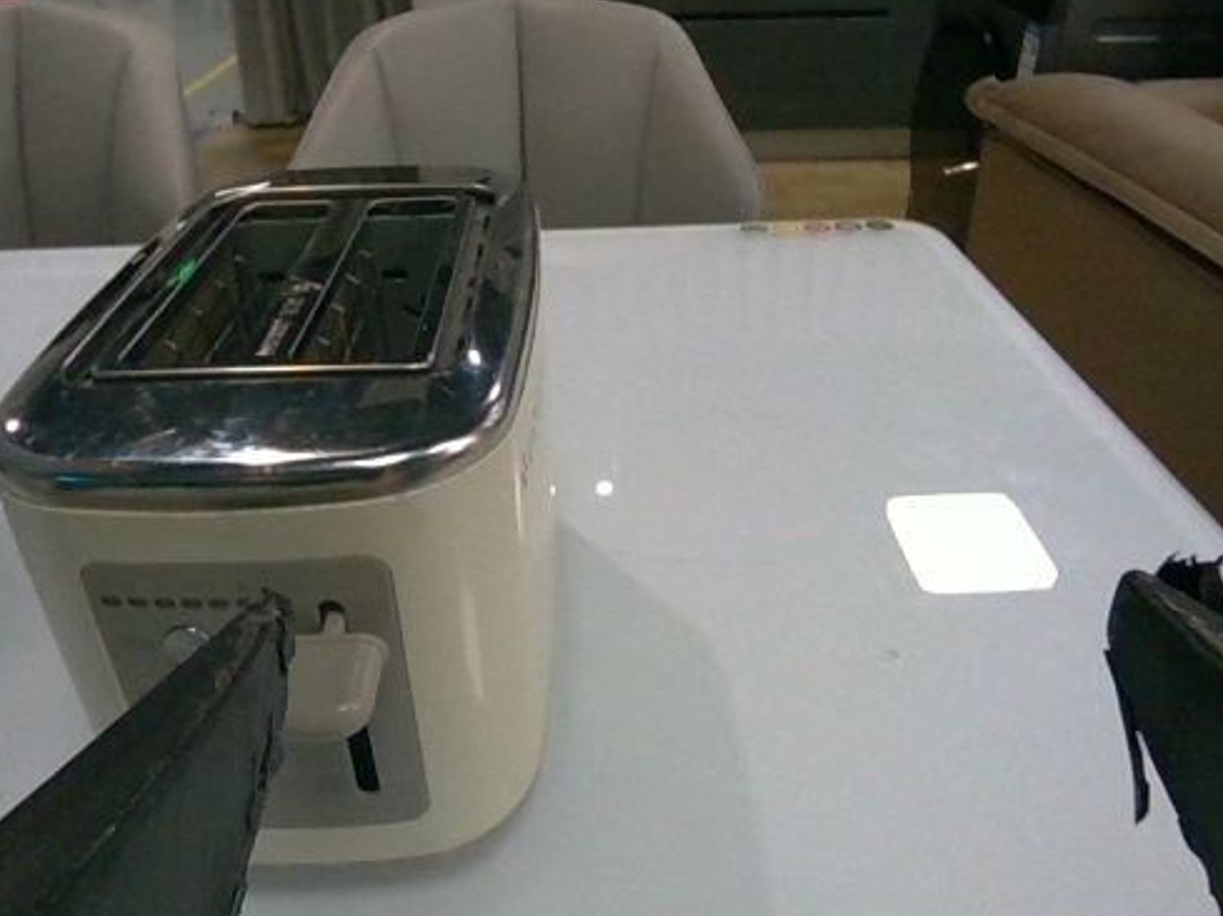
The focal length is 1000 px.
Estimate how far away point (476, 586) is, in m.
0.28
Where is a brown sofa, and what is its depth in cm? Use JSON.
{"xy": [1179, 196], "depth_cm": 120.5}
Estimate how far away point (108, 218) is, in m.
0.99
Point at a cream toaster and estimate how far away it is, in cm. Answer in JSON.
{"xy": [301, 496], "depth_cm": 24.7}
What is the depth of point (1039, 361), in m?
0.67
